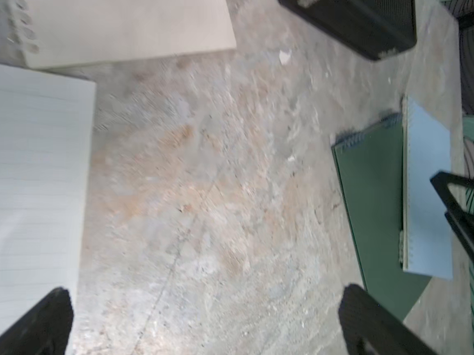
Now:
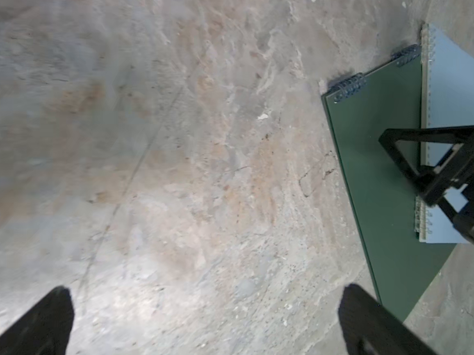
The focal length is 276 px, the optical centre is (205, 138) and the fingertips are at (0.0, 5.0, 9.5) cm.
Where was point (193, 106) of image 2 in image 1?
[246, 147]
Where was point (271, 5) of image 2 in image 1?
[299, 77]
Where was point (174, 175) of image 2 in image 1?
[232, 197]
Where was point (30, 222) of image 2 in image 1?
[143, 221]
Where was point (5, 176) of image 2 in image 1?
[132, 187]
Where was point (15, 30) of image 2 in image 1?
[145, 87]
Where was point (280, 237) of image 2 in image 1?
[300, 253]
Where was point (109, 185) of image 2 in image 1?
[191, 200]
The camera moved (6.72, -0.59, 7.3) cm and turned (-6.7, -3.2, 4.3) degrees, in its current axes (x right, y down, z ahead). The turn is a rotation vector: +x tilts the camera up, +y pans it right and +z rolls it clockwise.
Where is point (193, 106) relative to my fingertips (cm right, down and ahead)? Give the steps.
Match in image 1: (246, 147)
Lens distortion: small
Without the rotation = (246, 147) rotated by (6.7, 3.2, -4.3) degrees = (261, 111)
Disparity in x = 261 - 193 = 68 px
Pixels from centre = 261 - 205 = 56 px
Depth = (focal length · move right - pixels from centre · move ahead) / disparity = (276 · 6.72 - 56 · 7.3) / 68 = (1854.72 - 408.8) / 68 = 1445.92 / 68 = 21.3 cm
Right of the camera = (x - centre x) · depth / focal length = (193 - 205) · 21.3 / 276 = -0.9 cm
Down from the camera = (y - centre y) · depth / focal length = (106 - 138) · 21.3 / 276 = -2.5 cm
Offset = (right, down, depth) - fingertips = (-0.9, -2.5, 21.3) - (0.0, 5.0, 9.5) = (-0.9, -7.5, 11.8) cm
If I closed now, would that point be between the fingertips? no
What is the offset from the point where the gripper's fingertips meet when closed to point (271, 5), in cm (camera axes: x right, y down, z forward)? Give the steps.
Match in image 1: (299, 77)
Lens distortion: small
Without the rotation = (299, 77) rotated by (6.7, 3.2, -4.3) degrees = (314, 32)
Disparity in x = 314 - 271 = 43 px
Pixels from centre = 314 - 205 = 109 px
Depth = (focal length · move right - pixels from centre · move ahead) / disparity = (276 · 6.72 - 109 · 7.3) / 43 = (1854.72 - 795.7) / 43 = 1059.02 / 43 = 24.6 cm
Right of the camera ≈ 5.9 cm
Down from the camera ≈ -11.2 cm
Offset = (right, down, depth) - fingertips = (5.9, -11.2, 24.6) - (0.0, 5.0, 9.5) = (5.9, -16.2, 15.1) cm
If I closed now, would that point be between the fingertips? no
